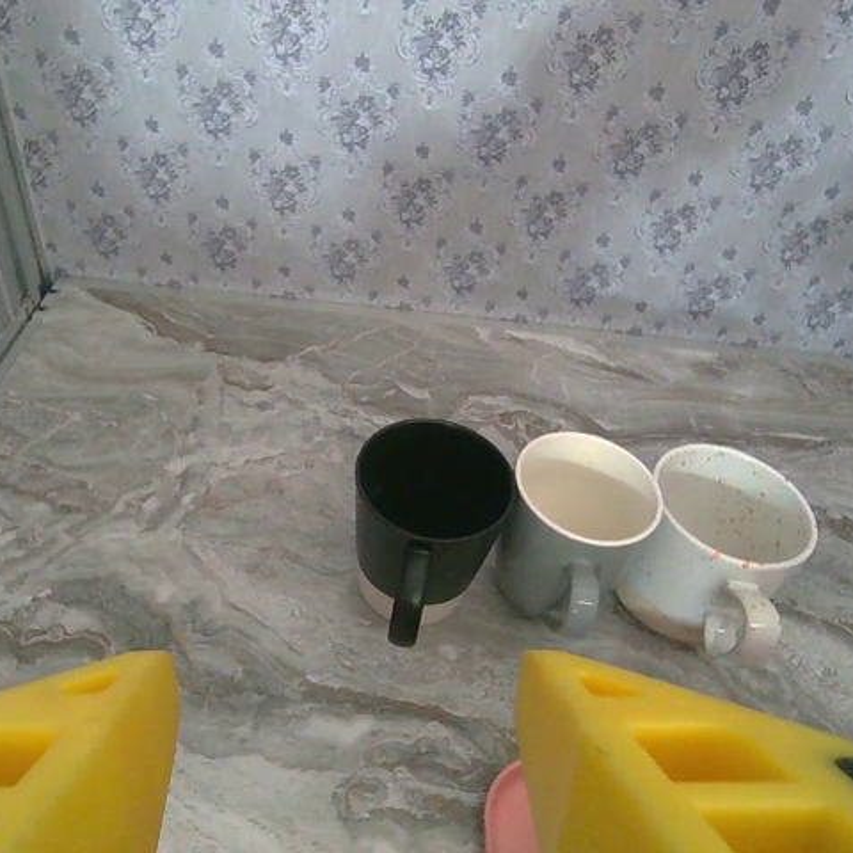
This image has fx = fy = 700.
- Is the pale mug located at (590, 496) closer to the image's right edge than to its left edge?
- yes
- If the pale mug located at (590, 496) were stacked directly on top of the white speckled mug located at (738, 532), which way would the pale mug located at (590, 496) have to shift sideways in the image: left or right?
- right
- If the picture were reflected across its vertical centre line, is the white speckled mug located at (738, 532) then to the left or right of the black mug located at (438, 493)?
- left
